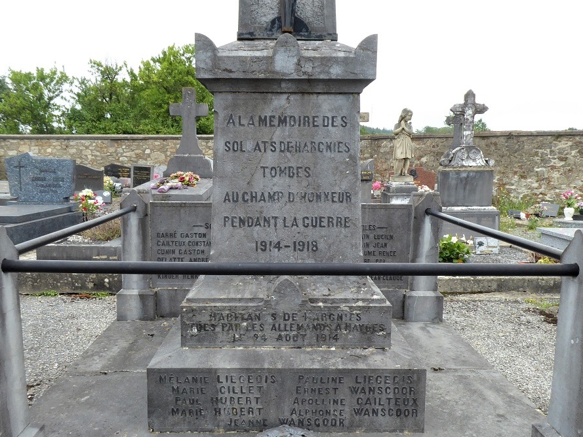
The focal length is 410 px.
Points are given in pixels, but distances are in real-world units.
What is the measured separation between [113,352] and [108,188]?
39.7 feet

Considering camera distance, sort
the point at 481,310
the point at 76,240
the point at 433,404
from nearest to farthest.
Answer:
the point at 433,404, the point at 481,310, the point at 76,240

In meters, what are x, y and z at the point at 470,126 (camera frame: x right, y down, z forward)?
(4.68, -2.42, 10.84)

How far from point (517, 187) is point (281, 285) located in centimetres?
1695

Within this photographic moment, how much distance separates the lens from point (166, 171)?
10733 mm

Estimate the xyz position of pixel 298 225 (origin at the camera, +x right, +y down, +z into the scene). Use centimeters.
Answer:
(4, 4, 260)

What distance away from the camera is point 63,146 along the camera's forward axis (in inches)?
715

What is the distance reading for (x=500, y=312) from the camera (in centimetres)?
511

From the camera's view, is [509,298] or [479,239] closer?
[509,298]

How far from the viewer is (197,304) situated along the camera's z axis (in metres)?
2.36

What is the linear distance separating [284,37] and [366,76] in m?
0.53

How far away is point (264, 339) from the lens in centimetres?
237

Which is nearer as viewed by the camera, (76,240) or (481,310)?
(481,310)

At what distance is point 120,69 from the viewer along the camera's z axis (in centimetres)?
3098

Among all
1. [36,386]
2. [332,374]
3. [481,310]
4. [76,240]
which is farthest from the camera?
[76,240]

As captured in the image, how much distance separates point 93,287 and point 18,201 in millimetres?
5362

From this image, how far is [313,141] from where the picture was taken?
2.55m

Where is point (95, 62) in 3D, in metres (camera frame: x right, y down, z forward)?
(-14.80, -11.78, 30.38)

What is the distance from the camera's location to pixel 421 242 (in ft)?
14.3

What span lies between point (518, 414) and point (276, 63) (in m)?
2.62

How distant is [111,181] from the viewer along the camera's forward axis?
49.2ft

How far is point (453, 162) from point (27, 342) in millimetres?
9572

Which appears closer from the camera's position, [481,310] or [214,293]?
[214,293]
